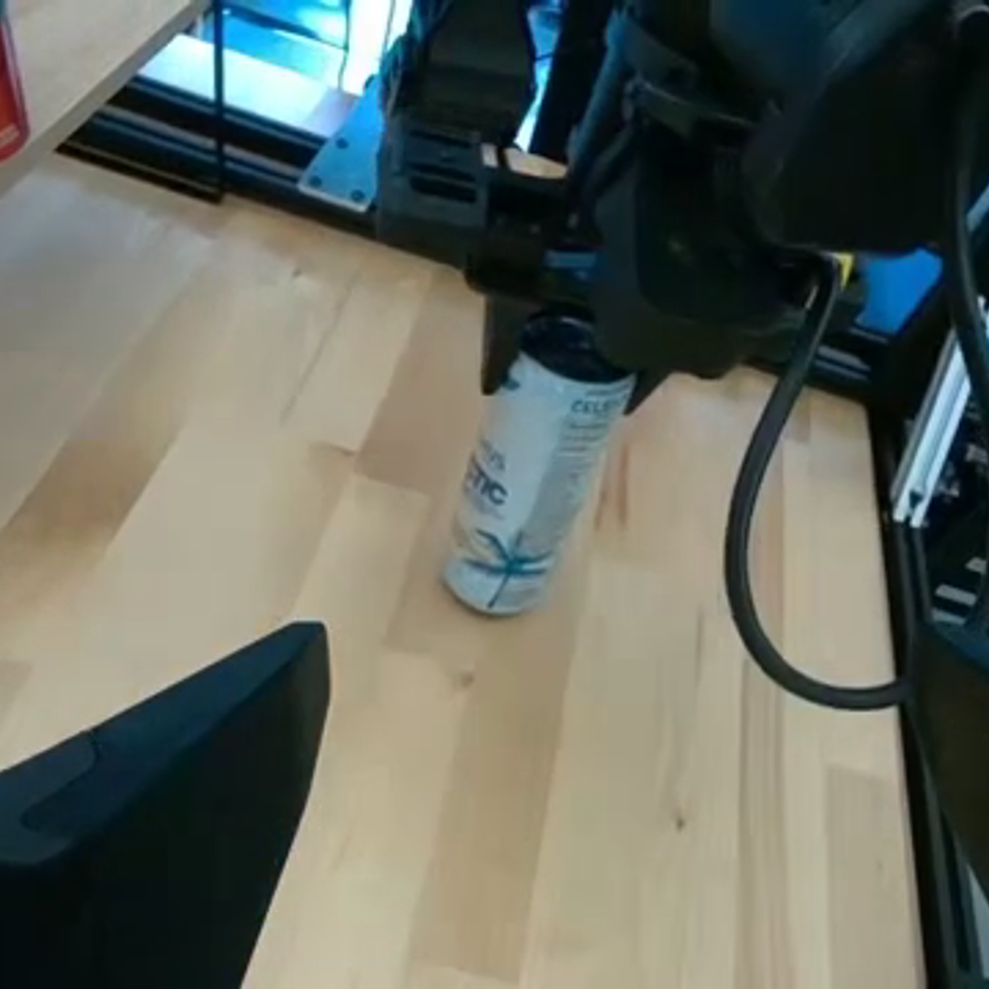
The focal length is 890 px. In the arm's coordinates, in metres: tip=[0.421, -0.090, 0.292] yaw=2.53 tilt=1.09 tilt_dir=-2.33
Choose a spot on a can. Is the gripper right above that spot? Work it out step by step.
Can: pixel (534, 484)
Going straight down, the gripper lands: below the picture
Error right in the picture: about 0.046 m
Error up in the picture: about 0.203 m
Picture right, in the arm's axes = (cos(yaw), sin(yaw)) = (cos(2.53), sin(2.53)) = (-0.819, 0.574)
Picture up, in the arm's axes = (-sin(yaw), cos(yaw)) = (-0.574, -0.819)
Move = error right * picture right + error up * picture up = 0.046 * (-0.819, 0.574) + 0.203 * (-0.574, -0.819) = (-0.154, -0.140) m
Goal = tip + move = (0.421, -0.090) + (-0.154, -0.140) = (0.267, -0.230) m
Distance to move = sqrt((-0.154)^2 + (-0.140)^2) = 0.208 m
Lined up (within 0.02 m)? 0.208 >= 0.02, so no
